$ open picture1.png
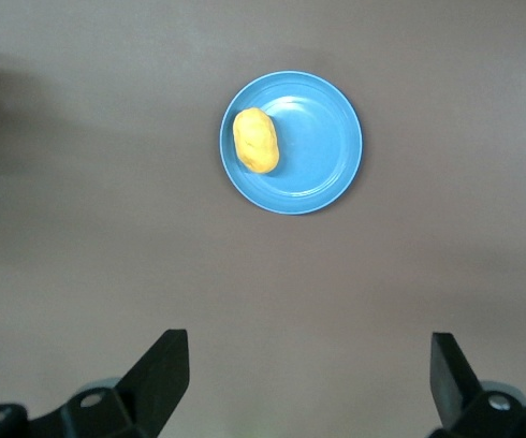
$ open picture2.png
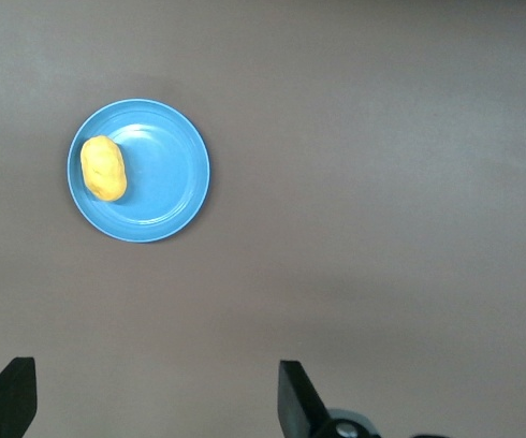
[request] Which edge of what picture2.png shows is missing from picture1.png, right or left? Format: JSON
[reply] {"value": "right"}
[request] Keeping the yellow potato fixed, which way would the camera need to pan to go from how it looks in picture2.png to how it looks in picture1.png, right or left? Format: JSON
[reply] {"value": "left"}
